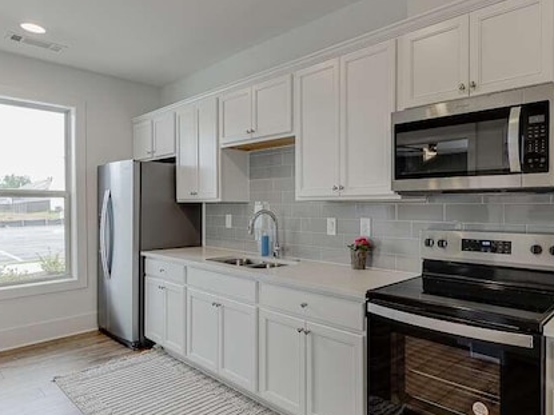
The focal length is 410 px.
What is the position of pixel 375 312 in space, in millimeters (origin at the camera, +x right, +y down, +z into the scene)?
(471, 497, 1899)

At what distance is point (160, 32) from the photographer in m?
3.49

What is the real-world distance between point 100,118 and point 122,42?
3.84ft

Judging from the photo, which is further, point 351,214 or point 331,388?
point 351,214

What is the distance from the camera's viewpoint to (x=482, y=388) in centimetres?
155

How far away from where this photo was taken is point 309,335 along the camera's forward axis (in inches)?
89.7

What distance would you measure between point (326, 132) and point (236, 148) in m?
1.22

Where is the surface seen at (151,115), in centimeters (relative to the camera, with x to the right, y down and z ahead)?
(-128, -96, 446)

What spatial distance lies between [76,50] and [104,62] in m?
0.33

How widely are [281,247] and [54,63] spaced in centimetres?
298

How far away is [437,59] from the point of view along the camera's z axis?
201 centimetres

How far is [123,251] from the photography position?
4.05 metres

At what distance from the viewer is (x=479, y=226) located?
213cm

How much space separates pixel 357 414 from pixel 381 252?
995 mm

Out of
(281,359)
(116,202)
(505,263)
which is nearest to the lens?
(505,263)

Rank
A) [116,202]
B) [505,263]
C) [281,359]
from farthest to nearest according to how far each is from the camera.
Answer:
[116,202]
[281,359]
[505,263]

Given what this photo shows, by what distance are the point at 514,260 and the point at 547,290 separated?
0.20m

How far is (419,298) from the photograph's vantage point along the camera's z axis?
1764 millimetres

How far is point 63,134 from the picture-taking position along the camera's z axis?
4.54 m

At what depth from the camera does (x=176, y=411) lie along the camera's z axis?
108 inches

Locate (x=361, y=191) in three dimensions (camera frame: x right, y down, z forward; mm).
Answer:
(509, -96, 2410)

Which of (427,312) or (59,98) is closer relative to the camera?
(427,312)

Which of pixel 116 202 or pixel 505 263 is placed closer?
pixel 505 263
